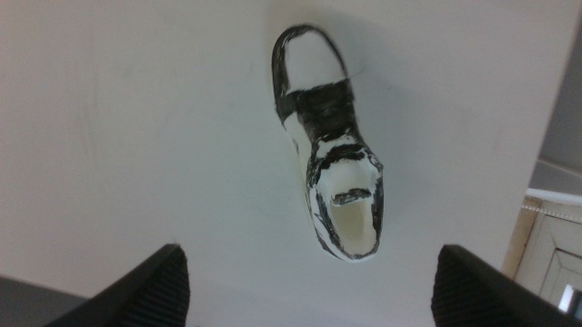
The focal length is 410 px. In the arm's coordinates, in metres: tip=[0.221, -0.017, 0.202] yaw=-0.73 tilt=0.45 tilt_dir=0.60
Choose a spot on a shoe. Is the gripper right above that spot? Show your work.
Shoe: pixel (340, 163)
Going straight down, the gripper lands at: (270, 228)
Gap right in the picture ~ 0.038 m
Gap up in the picture ~ 0.043 m
Picture right, in the arm's axes = (cos(yaw), sin(yaw)) = (cos(-0.73), sin(-0.73)) = (0.745, -0.667)
Picture up, in the arm's axes = (-sin(yaw), cos(yaw)) = (0.667, 0.745)
Move = gap right * picture right + gap up * picture up = 0.038 * (0.745, -0.667) + 0.043 * (0.667, 0.745) = (0.057, 0.007) m
New position = tip + move = (0.221, -0.017) + (0.057, 0.007) = (0.278, -0.010) m
Distance to move = sqrt(0.057**2 + 0.007**2) = 0.057 m
Lined up (within 0.02 m)? 0.057 >= 0.02, so no
